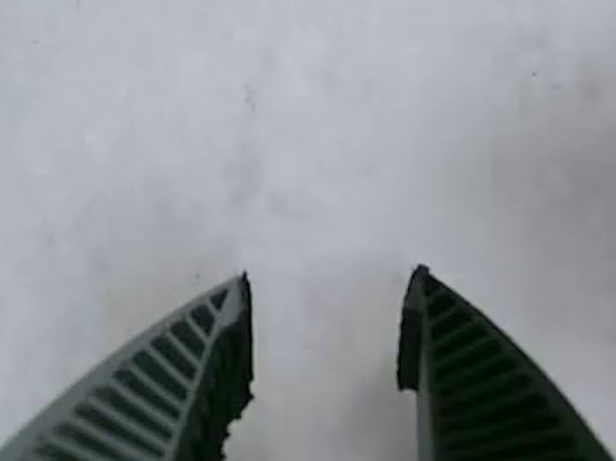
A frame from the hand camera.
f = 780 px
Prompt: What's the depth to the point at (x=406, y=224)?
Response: 146 mm

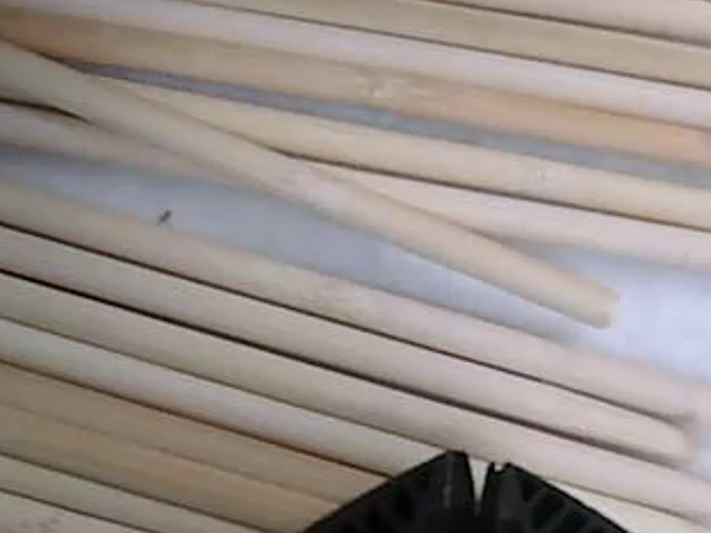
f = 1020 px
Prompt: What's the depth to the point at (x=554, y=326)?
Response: 158 mm

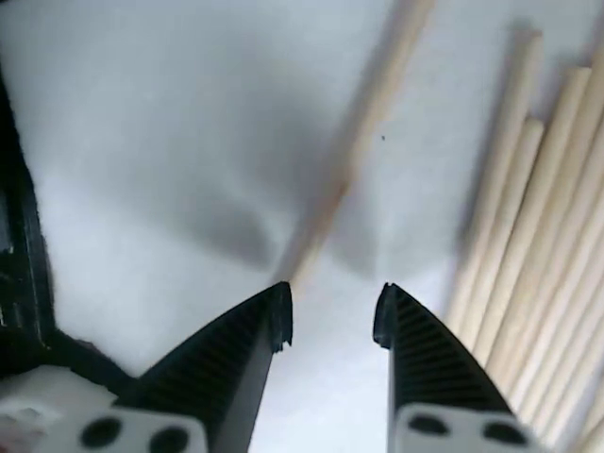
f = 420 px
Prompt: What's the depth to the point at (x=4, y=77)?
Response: 117 mm

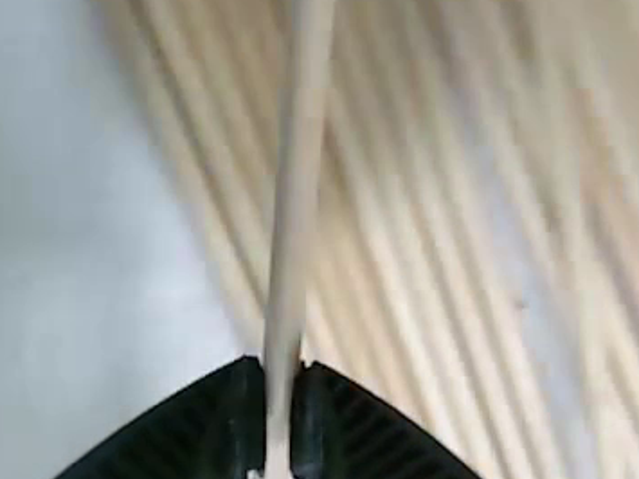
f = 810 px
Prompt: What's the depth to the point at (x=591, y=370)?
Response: 174 mm

